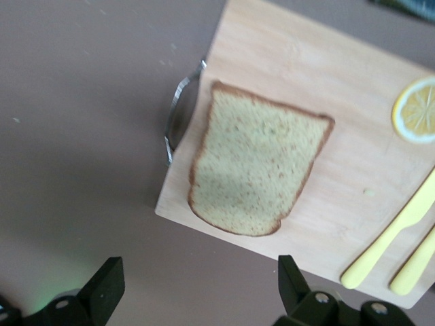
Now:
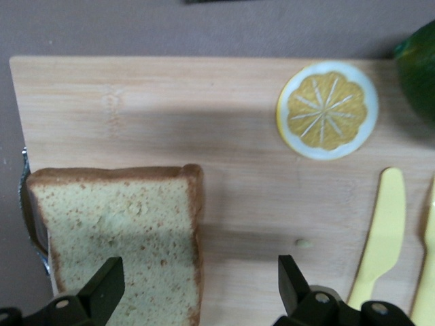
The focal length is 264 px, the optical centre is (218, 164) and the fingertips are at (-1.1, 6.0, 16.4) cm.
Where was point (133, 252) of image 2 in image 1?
[264, 162]
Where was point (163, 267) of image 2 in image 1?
[279, 179]
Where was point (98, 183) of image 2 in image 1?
[265, 104]
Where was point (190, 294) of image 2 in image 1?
[287, 203]
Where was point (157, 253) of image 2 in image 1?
[280, 167]
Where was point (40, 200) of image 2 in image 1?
[214, 102]
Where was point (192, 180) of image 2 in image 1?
[332, 125]
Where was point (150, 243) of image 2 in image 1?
[280, 159]
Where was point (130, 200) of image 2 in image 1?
[282, 125]
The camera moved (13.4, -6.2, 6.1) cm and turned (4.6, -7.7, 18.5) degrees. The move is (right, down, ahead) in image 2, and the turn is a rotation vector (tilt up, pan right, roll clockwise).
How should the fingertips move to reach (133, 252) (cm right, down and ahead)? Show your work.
In image 1: (264, 162)
Lens distortion: small
Without the rotation = (264, 162) rotated by (-4.6, 7.7, -18.5) degrees = (301, 162)
Disparity in x = 301 - 133 = 168 px
Pixels from centre = 301 - 218 = 83 px
Depth = (focal length · move right - pixels from centre · move ahead) / disparity = (264 · 13.4 - 83 · 6.1) / 168 = (3537.6 - 506.3) / 168 = 3031.3 / 168 = 18.0 cm
Right of the camera = (x - centre x) · depth / focal length = (133 - 218) · 18.0 / 264 = -5.8 cm
Down from the camera = (y - centre y) · depth / focal length = (252 - 164) · 18.0 / 264 = 6.0 cm
From the fingertips = (right, down, depth) - fingertips = (-5.8, 6.0, 18.0) - (-1.1, 6.0, 16.4) = (-4.7, 0.0, 1.6) cm
If I closed now, would that point be between the fingertips? no
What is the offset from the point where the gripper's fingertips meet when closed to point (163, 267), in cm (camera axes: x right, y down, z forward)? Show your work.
In image 1: (279, 179)
Lens distortion: small
Without the rotation = (279, 179) rotated by (-4.6, 7.7, -18.5) degrees = (323, 174)
Disparity in x = 323 - 163 = 160 px
Pixels from centre = 323 - 218 = 105 px
Depth = (focal length · move right - pixels from centre · move ahead) / disparity = (264 · 13.4 - 105 · 6.1) / 160 = (3537.6 - 640.5) / 160 = 2897.1 / 160 = 18.1 cm
Right of the camera = (x - centre x) · depth / focal length = (163 - 218) · 18.1 / 264 = -3.8 cm
Down from the camera = (y - centre y) · depth / focal length = (267 - 164) · 18.1 / 264 = 7.1 cm
From the fingertips = (right, down, depth) - fingertips = (-3.8, 7.1, 18.1) - (-1.1, 6.0, 16.4) = (-2.7, 1.1, 1.7) cm
If I closed now, would that point be between the fingertips? no
